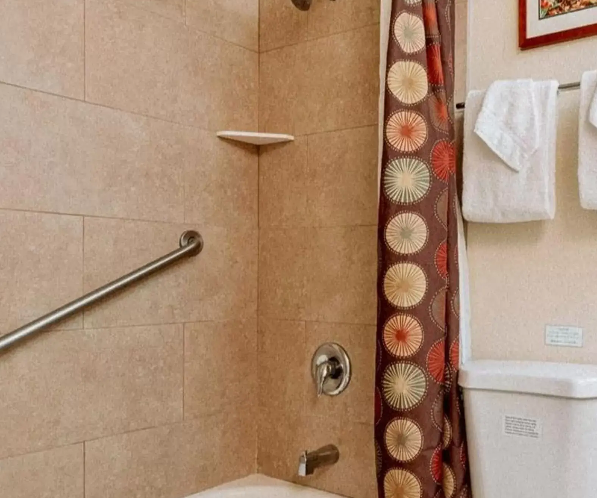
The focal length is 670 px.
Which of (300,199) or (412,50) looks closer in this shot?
(412,50)

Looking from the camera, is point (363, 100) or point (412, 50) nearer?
point (412, 50)

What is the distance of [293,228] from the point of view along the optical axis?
7.16 feet

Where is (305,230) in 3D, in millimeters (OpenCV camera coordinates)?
(25, -58, 2152)

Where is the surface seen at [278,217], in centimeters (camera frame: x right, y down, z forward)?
(-6, -10, 222)

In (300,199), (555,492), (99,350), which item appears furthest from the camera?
(300,199)

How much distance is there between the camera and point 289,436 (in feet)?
7.12

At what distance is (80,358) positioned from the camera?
5.71 ft

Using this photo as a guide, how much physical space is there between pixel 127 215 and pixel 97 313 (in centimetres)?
28

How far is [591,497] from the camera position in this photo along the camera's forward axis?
1489 millimetres

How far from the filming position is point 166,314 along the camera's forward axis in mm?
1968

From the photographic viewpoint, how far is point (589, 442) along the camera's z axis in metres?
1.48

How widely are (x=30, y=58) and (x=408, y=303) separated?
1.11 m

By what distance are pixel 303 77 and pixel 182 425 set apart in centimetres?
116

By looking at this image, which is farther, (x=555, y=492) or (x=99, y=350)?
(x=99, y=350)

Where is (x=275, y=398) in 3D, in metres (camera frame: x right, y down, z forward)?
(-0.07, 0.50, 2.21)

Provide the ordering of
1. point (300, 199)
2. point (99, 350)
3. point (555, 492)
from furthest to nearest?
point (300, 199) → point (99, 350) → point (555, 492)

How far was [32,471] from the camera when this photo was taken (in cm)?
163

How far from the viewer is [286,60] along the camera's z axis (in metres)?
2.23

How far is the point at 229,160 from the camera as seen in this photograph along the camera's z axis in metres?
2.19

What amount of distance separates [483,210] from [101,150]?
3.37ft

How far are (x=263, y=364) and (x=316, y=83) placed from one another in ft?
3.08

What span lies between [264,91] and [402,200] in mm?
832
